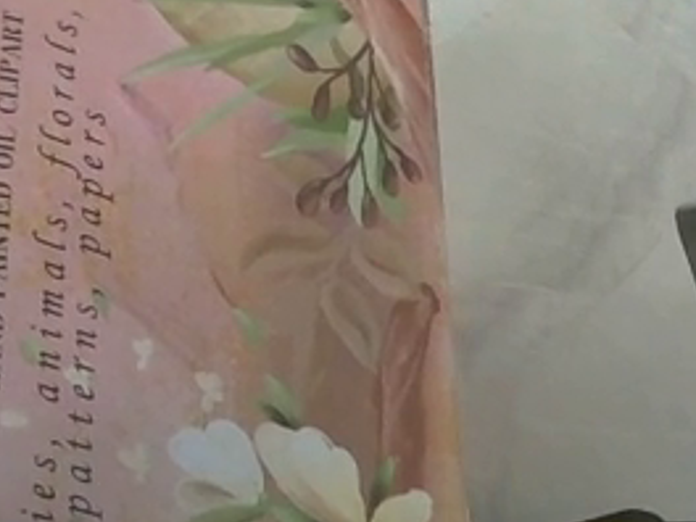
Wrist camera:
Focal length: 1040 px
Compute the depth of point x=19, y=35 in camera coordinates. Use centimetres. 12.6 cm.
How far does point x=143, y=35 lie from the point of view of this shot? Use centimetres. 13.3 cm.
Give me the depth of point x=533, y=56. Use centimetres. 28.6 cm.
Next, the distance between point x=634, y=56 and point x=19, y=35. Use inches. 8.6 in.
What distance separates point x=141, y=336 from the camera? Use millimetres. 120 mm.
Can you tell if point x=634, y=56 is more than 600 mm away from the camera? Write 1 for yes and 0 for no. 0
